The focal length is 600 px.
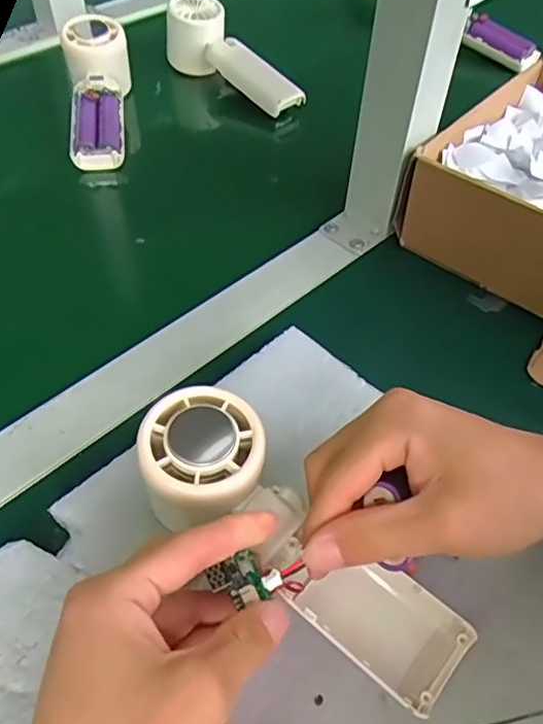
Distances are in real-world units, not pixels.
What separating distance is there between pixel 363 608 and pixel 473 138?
0.350m

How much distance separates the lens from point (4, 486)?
0.313m

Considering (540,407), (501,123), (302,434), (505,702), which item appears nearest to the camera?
(505,702)

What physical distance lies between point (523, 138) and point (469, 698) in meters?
0.386

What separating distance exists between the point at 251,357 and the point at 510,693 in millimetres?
212

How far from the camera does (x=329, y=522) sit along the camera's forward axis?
235mm

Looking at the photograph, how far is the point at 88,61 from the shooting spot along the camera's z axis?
1.761 feet

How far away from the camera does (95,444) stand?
33.1 cm

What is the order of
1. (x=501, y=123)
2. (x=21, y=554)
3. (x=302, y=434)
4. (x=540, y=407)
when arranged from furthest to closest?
(x=501, y=123), (x=540, y=407), (x=302, y=434), (x=21, y=554)

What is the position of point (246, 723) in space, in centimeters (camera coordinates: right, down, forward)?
(-1.0, 14.9, 24.1)

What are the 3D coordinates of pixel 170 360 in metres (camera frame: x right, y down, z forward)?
(-0.062, 0.000, 0.368)

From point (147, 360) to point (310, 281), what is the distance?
0.128 meters

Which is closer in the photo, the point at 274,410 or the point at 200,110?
the point at 274,410

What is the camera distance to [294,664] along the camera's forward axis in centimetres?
25.5

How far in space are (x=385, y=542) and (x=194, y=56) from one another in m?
0.531

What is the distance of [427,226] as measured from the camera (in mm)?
418

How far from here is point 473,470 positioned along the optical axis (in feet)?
0.745

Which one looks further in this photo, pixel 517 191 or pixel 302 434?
pixel 517 191

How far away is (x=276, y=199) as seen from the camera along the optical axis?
0.623 m

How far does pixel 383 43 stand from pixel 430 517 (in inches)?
11.24

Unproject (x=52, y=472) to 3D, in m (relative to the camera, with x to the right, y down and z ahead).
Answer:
(-0.118, 0.060, 0.321)

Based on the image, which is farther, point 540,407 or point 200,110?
point 200,110

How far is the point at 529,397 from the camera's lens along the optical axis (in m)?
0.364
